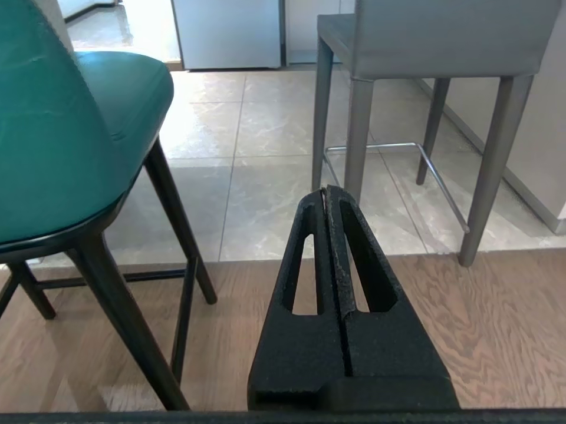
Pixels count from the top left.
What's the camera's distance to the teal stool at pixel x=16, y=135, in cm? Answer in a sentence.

Along the camera's viewing axis, the teal stool at pixel x=16, y=135 is 29.1 centimeters out.

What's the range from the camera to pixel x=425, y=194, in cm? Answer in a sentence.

Pixel x=425, y=194 is at a depth of 137.6 centimeters.

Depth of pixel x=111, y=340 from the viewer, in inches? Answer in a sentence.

The z-distance from the camera to pixel x=111, y=340 is 36.8 inches.

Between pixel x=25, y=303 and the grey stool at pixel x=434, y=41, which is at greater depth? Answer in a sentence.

In this photo, of pixel x=25, y=303 and the grey stool at pixel x=434, y=41, the more distant one is pixel x=25, y=303.

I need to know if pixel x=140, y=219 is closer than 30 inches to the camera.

No.

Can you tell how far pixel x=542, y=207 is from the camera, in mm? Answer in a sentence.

Pixel x=542, y=207 has a depth from the camera of 1178 millimeters.

